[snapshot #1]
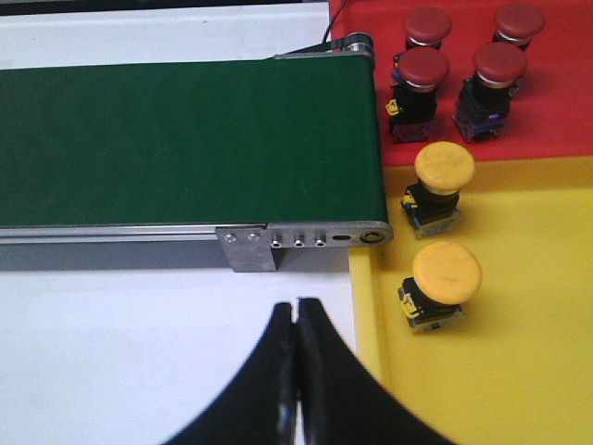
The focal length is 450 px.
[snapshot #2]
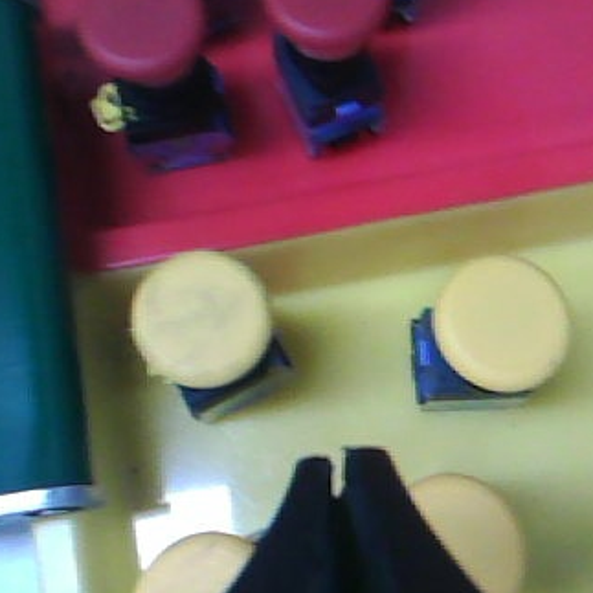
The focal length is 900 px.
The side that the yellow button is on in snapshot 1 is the right.
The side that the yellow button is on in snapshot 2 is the right.
